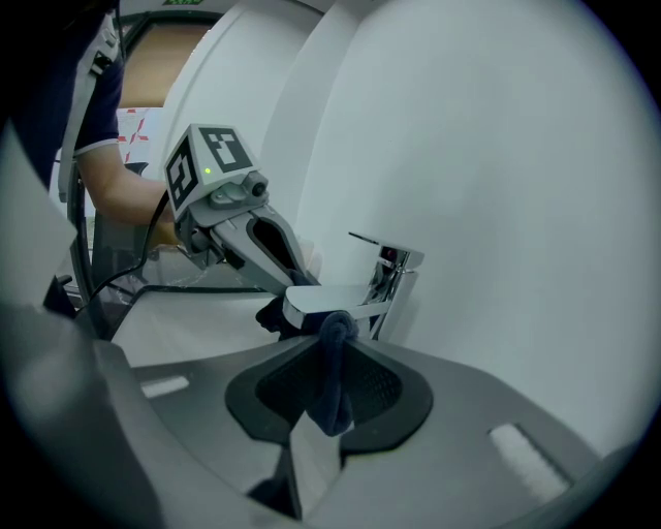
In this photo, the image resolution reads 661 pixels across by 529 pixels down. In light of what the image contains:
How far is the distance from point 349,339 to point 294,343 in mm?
37

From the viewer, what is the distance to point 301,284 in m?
0.155

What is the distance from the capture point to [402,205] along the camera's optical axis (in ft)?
0.801

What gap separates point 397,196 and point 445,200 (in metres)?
0.088

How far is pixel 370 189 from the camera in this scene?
30.5 centimetres

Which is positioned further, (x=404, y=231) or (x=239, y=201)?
(x=404, y=231)

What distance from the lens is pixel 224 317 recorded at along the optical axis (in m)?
0.231

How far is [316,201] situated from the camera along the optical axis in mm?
491

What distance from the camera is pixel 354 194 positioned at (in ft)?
1.124

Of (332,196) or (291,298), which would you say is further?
(332,196)

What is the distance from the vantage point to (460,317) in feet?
0.521

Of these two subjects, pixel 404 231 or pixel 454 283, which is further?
pixel 404 231

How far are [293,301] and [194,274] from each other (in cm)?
31.9

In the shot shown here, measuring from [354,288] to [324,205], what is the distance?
344 mm

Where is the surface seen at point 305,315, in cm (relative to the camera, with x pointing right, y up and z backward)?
(-2.0, -3.9, -10.8)

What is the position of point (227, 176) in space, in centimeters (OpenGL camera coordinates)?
(-9.4, 7.6, -11.4)

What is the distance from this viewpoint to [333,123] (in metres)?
0.440
